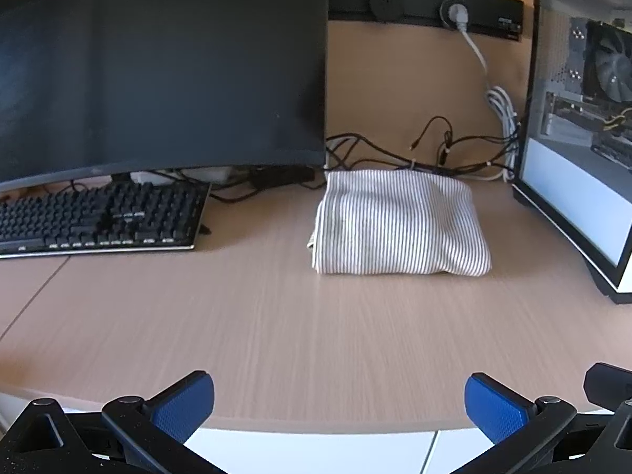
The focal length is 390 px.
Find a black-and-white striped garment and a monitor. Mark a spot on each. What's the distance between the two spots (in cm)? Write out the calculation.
Black-and-white striped garment: at (378, 221), depth ≈ 41.1 cm
Monitor: at (115, 51), depth ≈ 40.6 cm
Offset in the image plane ≈ 43.2 cm
Depth offset = 41.1 − 40.6 = 0.5 cm
Distance = √(offset in the image plane² + depth offset²) = √(43.2² + 0.5²) = 43.2 cm
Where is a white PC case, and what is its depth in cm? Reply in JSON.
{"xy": [627, 144], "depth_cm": 35.1}
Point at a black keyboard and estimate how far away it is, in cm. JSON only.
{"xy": [118, 216], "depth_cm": 47.8}
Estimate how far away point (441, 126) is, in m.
0.670
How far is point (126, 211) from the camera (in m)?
0.484
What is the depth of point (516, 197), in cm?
66.2
